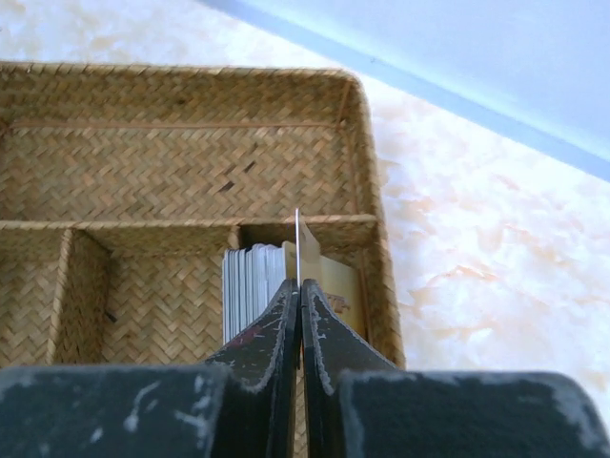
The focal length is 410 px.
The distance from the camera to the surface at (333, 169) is 31 cm.
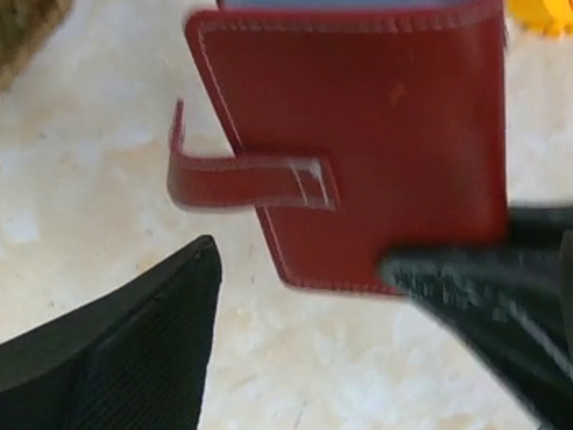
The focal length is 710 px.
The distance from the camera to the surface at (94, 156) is 31 cm.
